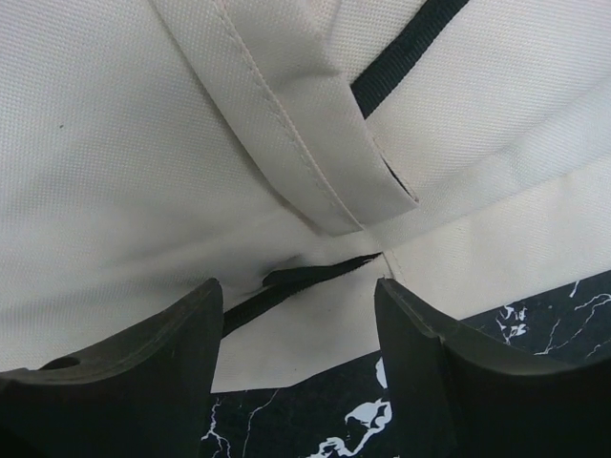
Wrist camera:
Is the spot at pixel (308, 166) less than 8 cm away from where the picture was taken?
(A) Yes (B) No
(B) No
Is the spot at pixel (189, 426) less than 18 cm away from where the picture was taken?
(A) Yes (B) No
(A) Yes
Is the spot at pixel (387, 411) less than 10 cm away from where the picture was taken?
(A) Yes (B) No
(B) No
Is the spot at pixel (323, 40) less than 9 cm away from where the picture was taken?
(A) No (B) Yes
(A) No
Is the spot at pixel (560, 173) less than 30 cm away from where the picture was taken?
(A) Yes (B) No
(A) Yes
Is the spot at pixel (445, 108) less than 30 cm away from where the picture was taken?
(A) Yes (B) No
(A) Yes
